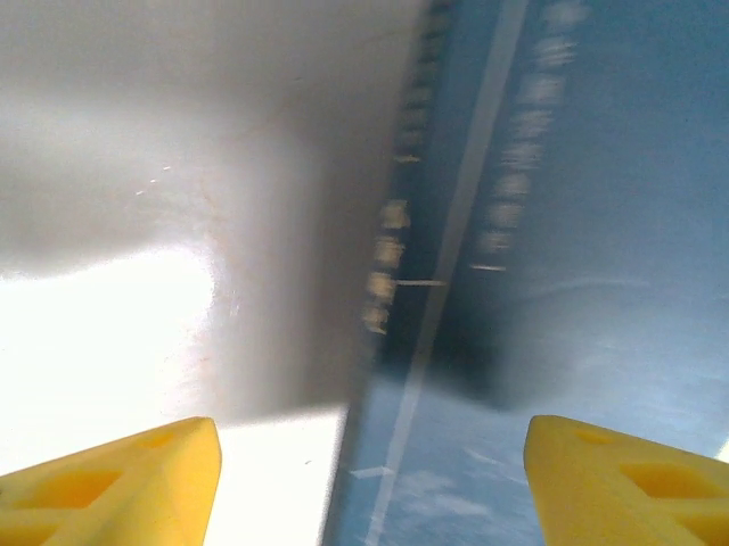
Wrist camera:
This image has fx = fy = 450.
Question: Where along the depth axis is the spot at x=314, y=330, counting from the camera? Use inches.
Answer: around 6.5 in

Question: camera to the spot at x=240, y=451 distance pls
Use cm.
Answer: around 17.3 cm

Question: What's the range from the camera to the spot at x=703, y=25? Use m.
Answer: around 0.083 m

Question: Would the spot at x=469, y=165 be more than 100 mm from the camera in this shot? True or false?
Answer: false

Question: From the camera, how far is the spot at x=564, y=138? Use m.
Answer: around 0.087 m

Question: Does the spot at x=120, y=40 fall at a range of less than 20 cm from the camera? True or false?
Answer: true

